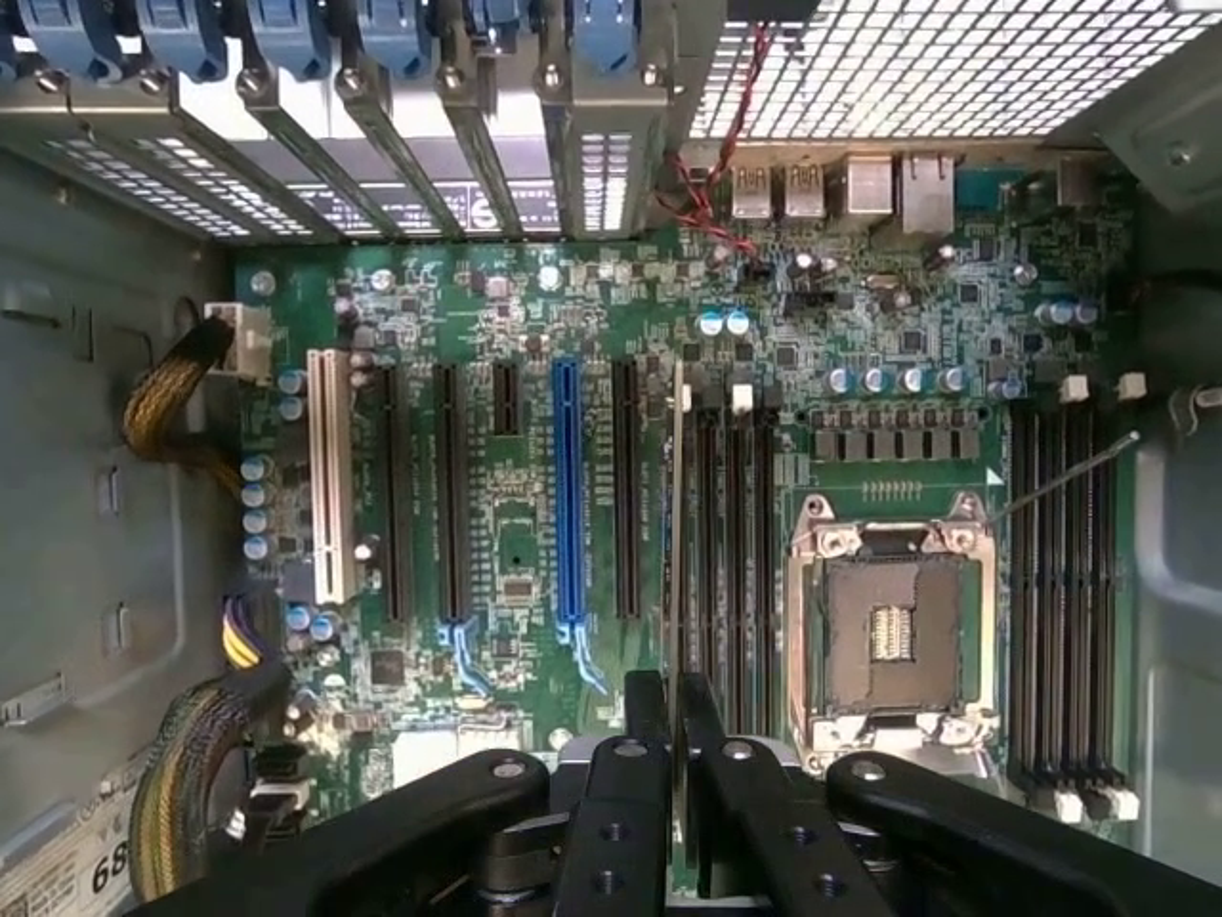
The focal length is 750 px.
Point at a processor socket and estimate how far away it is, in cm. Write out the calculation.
Pixel: (894, 623)
Edges: (785, 632), (995, 630)
Apparent size = √((995 - 785)² + (632 - 630)²) = 210 px
True size ≈ 7.7 cm
Distance = focal length × true size / apparent size = 750 × 7.7 / 210 = 27.5 cm
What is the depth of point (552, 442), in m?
0.265
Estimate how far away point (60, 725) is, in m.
0.184
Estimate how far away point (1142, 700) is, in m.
0.271
